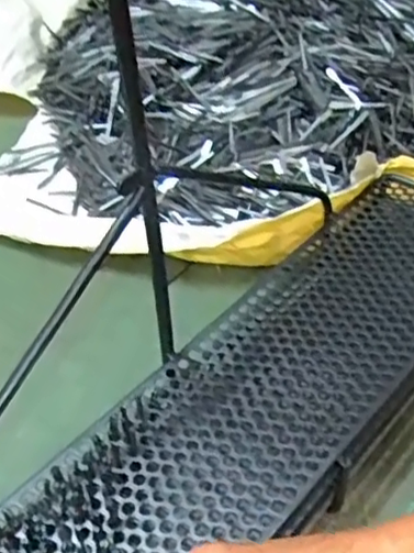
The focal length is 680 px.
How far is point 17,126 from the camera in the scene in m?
0.869

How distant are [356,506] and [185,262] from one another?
0.305m

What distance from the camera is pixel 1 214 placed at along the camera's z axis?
74.2 centimetres

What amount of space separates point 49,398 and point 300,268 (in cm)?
23.4

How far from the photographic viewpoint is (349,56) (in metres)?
0.869

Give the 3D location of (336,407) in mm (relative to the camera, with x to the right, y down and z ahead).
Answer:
(89, 90, 463)

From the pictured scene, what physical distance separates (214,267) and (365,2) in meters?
0.528

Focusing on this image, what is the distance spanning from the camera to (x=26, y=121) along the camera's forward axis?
0.865 metres

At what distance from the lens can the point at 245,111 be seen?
823 mm

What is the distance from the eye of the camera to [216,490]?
0.418 metres

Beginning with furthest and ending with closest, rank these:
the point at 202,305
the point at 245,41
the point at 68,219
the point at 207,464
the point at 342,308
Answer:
the point at 245,41
the point at 68,219
the point at 202,305
the point at 342,308
the point at 207,464

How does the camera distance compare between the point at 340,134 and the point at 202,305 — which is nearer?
the point at 202,305

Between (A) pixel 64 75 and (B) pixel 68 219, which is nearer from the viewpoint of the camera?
(B) pixel 68 219

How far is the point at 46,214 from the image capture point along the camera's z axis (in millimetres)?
731

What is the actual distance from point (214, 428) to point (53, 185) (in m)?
0.403

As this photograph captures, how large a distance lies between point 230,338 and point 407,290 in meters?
0.155

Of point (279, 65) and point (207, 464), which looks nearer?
point (207, 464)

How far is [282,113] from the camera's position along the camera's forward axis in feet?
2.662

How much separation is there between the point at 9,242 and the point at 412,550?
52.5cm

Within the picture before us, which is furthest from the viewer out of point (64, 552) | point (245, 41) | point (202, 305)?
point (245, 41)

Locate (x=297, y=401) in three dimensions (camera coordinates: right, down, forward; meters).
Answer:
(0.063, 0.088, 0.472)

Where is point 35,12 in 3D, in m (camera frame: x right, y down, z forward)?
(-0.244, -0.375, 0.987)

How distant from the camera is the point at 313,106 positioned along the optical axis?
0.805 meters
